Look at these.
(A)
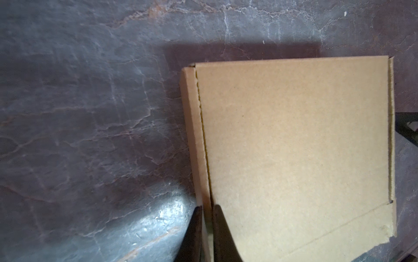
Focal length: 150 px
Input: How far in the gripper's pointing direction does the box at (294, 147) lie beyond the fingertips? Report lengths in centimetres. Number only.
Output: 3.7
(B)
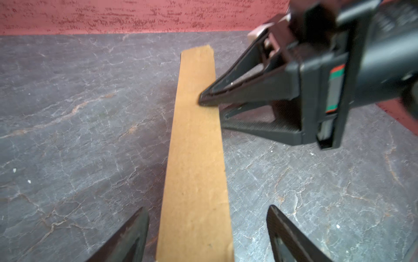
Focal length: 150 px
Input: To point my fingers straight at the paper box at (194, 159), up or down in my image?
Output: up
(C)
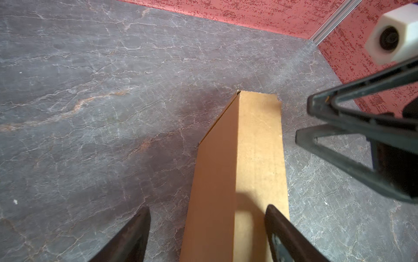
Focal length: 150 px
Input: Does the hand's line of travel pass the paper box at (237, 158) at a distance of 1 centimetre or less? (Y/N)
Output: N
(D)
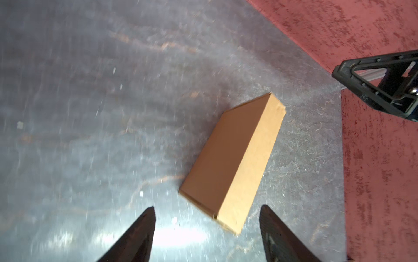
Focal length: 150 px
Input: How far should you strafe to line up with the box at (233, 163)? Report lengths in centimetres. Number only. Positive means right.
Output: 3.9
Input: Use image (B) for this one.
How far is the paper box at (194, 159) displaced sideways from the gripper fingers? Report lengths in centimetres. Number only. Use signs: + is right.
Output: -0.8
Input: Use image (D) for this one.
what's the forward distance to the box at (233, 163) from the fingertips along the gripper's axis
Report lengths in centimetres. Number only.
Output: 10.6
